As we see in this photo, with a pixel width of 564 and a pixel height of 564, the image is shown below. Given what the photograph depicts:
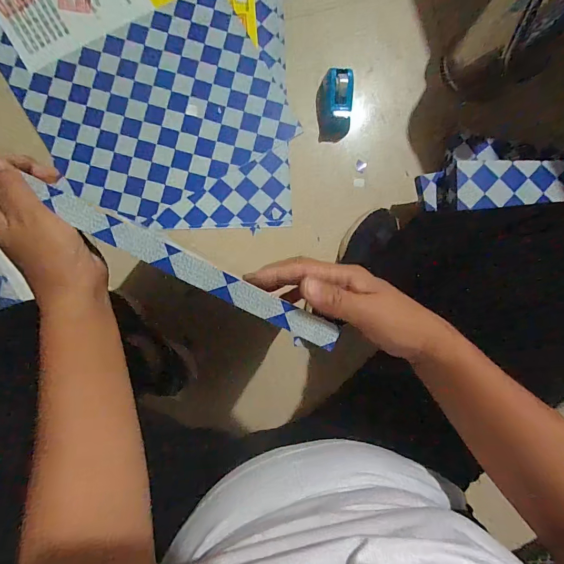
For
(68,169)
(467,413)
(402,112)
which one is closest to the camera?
(467,413)

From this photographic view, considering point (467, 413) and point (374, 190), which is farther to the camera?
point (374, 190)

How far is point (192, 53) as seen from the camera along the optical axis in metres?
0.733

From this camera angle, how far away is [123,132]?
71.7 cm

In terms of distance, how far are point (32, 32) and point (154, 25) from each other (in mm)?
228

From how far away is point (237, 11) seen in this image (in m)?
0.745

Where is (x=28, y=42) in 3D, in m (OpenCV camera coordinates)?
(-0.487, -0.459, 0.704)

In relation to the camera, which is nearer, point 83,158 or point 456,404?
point 456,404

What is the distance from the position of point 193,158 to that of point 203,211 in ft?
0.354

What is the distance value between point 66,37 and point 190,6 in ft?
0.816

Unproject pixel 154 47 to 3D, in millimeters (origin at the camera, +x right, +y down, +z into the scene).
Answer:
(-253, -465, 728)

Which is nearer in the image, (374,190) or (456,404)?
(456,404)

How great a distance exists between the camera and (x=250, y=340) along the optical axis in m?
0.734

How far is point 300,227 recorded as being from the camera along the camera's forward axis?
0.739 metres

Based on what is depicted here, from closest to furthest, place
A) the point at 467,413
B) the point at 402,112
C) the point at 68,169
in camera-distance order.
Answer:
the point at 467,413 → the point at 68,169 → the point at 402,112

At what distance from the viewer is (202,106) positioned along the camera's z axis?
0.729m

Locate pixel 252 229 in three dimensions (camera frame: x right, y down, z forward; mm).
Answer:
(-59, -105, 737)

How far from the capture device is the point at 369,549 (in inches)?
8.26

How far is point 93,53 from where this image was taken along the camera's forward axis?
71.7cm

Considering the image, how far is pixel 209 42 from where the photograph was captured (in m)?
0.738

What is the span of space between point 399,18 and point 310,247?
0.505 m

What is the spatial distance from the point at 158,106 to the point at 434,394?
0.705m

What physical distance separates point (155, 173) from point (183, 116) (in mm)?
128
